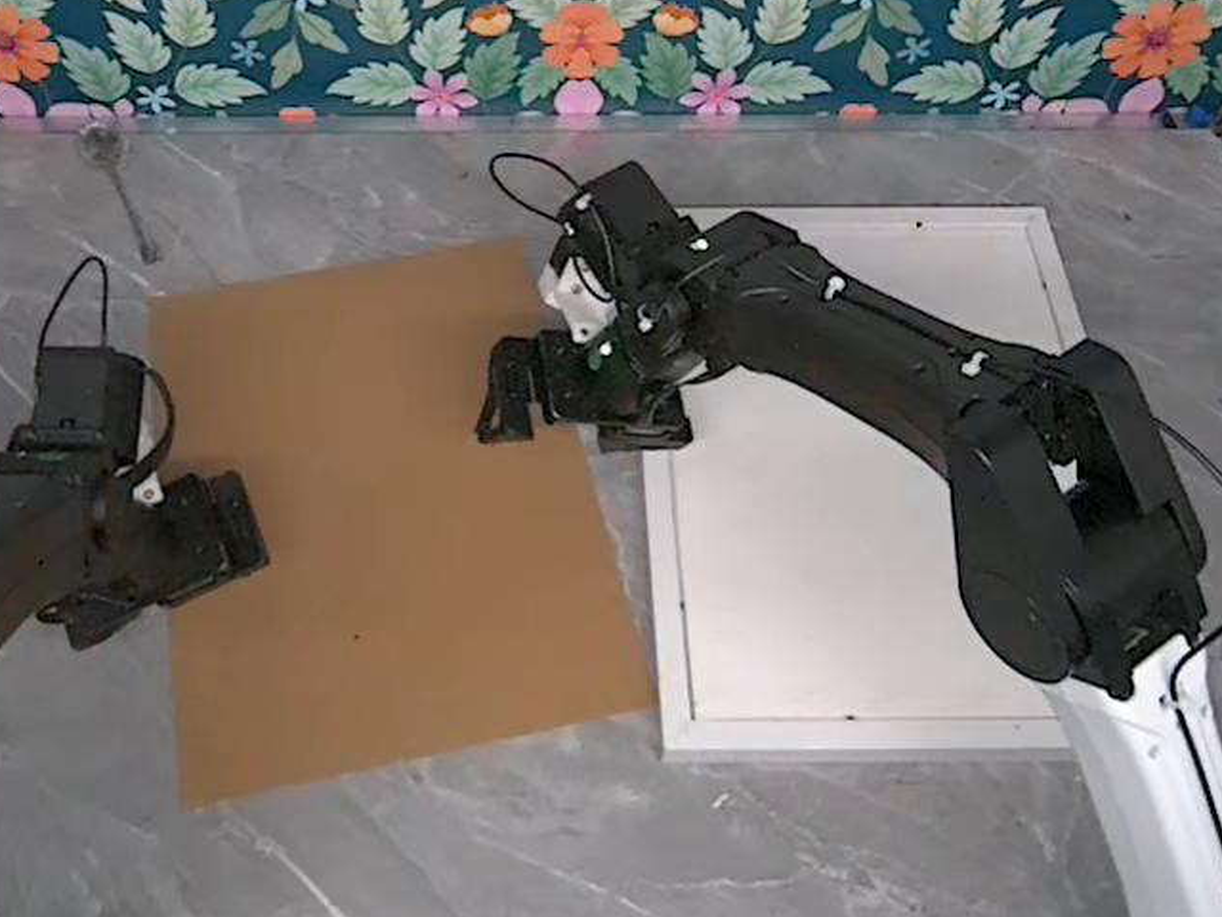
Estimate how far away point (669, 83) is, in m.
1.23
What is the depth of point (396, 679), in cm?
92.1
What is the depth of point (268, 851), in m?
0.84
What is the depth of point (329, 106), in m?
1.25
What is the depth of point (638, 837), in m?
0.85
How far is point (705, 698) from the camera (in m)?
0.88
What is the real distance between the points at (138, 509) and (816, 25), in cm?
69.4
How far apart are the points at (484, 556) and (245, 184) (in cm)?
40.5
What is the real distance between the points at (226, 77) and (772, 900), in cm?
77.6
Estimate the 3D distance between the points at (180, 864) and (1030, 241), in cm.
77.1
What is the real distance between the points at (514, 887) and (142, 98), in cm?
73.3
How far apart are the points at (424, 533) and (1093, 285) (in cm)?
56.5
